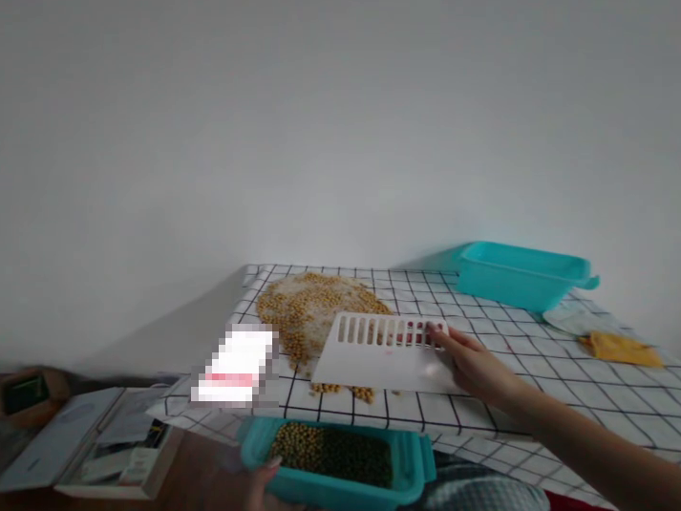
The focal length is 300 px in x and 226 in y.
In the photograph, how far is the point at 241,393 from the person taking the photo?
1.033 feet

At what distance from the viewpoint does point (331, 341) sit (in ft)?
1.204

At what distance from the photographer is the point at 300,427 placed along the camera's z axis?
0.414m

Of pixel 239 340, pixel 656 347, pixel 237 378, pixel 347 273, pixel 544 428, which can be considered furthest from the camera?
pixel 347 273

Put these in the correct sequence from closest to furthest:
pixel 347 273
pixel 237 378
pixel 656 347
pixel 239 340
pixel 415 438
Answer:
pixel 415 438, pixel 237 378, pixel 239 340, pixel 656 347, pixel 347 273

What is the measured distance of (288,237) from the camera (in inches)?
27.74

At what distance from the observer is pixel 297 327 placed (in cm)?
45.1

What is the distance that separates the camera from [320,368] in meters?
0.358

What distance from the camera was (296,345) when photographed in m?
0.420

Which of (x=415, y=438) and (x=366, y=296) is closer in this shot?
(x=415, y=438)

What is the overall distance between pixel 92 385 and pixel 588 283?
1625mm

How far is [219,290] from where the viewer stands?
733 millimetres

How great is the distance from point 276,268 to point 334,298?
0.202m

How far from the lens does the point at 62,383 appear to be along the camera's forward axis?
958 mm

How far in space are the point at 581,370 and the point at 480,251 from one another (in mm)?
292

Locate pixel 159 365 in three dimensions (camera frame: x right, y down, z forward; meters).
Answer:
(-0.564, 0.456, 0.851)

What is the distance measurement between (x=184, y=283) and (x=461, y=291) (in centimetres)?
66.2

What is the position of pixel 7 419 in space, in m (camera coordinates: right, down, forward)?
(-1.083, 0.706, 0.809)

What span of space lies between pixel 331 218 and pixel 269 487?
61.5 cm

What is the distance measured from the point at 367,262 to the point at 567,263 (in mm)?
362

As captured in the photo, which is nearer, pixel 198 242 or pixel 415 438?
pixel 415 438

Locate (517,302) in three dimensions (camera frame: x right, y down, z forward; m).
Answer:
(0.313, 0.115, 0.571)

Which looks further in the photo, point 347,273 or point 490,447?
point 347,273
